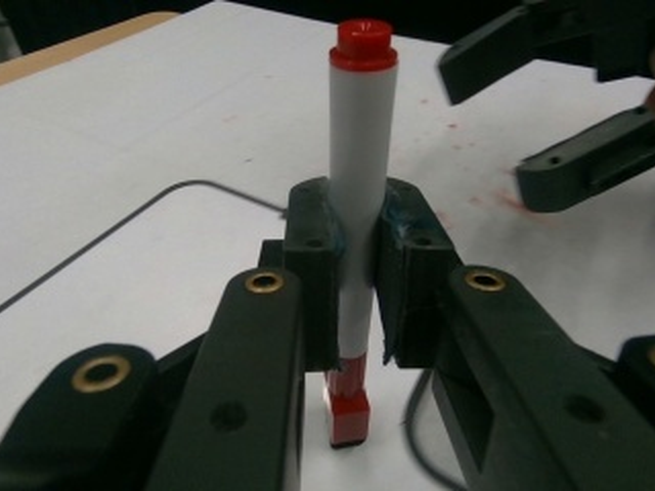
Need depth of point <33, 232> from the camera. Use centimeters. 21.7 centimeters.
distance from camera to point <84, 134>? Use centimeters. 28.8 centimeters.
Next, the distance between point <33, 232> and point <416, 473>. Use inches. 8.1 inches.
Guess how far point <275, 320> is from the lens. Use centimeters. 6.4 centimeters.
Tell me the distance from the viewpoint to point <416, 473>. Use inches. 5.3 inches.
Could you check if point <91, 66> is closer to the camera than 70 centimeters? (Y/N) Y.
